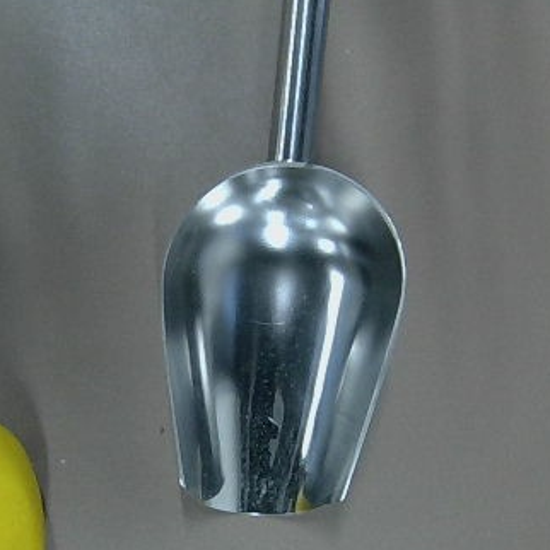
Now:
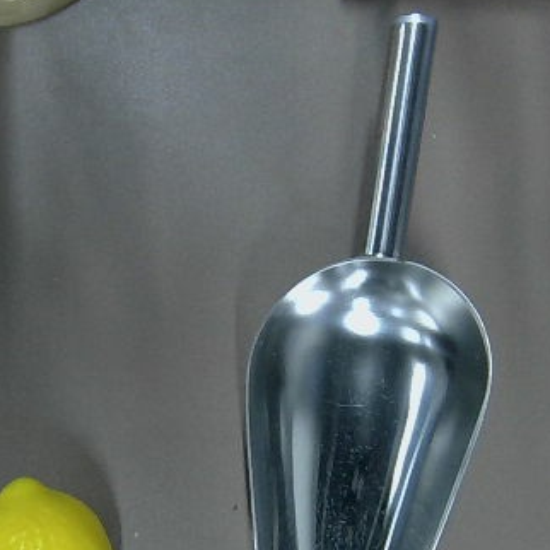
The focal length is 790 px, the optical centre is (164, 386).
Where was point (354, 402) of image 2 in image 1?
[275, 320]
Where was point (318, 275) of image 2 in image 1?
[228, 184]
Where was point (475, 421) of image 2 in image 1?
[392, 327]
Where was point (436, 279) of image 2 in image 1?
[346, 184]
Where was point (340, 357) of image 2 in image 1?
[258, 274]
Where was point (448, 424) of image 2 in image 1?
[365, 333]
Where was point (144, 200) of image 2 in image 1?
[58, 124]
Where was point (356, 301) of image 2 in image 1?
[270, 214]
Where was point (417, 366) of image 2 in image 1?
[335, 278]
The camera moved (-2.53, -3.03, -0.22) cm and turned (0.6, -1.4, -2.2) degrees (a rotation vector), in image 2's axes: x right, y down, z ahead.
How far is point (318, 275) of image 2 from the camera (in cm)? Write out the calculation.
Match in image 1: (228, 184)
Lens distortion: small
With the camera's turn undone = (228, 184) rotated by (-0.6, 1.4, 2.2) degrees = (255, 195)
Parallax in y = 195 - 275 = -80 px
Pixels from centre = 195 - 386 = -191 px
Depth = (focal length * move down - pixels from centre * move ahead) / parallax = (790 * (-3.03) - (-191) * (-0.22)) / (-80) = (-2393.7 - 42.02) / (-80) = -2435.72 / (-80) = 30.4 cm
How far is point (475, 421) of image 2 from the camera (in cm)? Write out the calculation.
Match in image 1: (392, 327)
Lens distortion: small
With the camera's turn undone = (392, 327) rotated by (-0.6, 1.4, 2.2) degrees = (415, 344)
Parallax in y = 344 - 421 = -77 px
Pixels from centre = 344 - 386 = -42 px
Depth = (focal length * move down - pixels from centre * move ahead) / parallax = (790 * (-3.03) - (-42) * (-0.22)) / (-77) = (-2393.7 - 9.24) / (-77) = -2402.94 / (-77) = 31.2 cm
